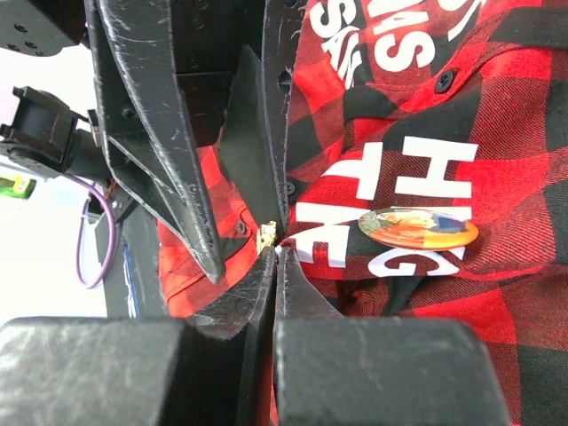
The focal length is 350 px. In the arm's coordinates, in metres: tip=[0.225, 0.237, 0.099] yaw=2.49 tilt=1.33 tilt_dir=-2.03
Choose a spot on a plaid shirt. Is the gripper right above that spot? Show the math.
Plaid shirt: at (430, 104)
Where the gripper would land: (362, 280)
Error right in the image ≈ 0.060 m
Error up in the image ≈ 0.080 m
Image right, in the arm's axes = (cos(yaw), sin(yaw)) = (cos(2.49), sin(2.49)) = (-0.795, 0.606)
Image up, in the arm's axes = (-sin(yaw), cos(yaw)) = (-0.606, -0.795)
Move = error right × image right + error up × image up = 0.060 × (-0.795, 0.606) + 0.080 × (-0.606, -0.795) = (-0.096, -0.027) m
Target = tip + move = (0.225, 0.237) + (-0.096, -0.027) = (0.129, 0.210) m
Length of the move = √((-0.096)² + (-0.027)²) = 0.100 m
Lined up (within 0.02 m)? 0.100 ≥ 0.02, so no
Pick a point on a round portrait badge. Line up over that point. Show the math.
Round portrait badge: at (405, 228)
Where the gripper would land: (362, 280)
Error right in the image ≈ 0.050 m
Error up in the image ≈ 0.005 m
Image right, in the arm's axes = (cos(yaw), sin(yaw)) = (cos(2.49), sin(2.49)) = (-0.795, 0.606)
Image up, in the arm's axes = (-sin(yaw), cos(yaw)) = (-0.606, -0.795)
Move = error right × image right + error up × image up = 0.050 × (-0.795, 0.606) + 0.005 × (-0.606, -0.795) = (-0.043, 0.026) m
Target = tip + move = (0.225, 0.237) + (-0.043, 0.026) = (0.182, 0.263) m
Length of the move = √((-0.043)² + 0.026²) = 0.050 m
Lined up before moving (within 0.02 m)? 0.050 ≥ 0.02, so no
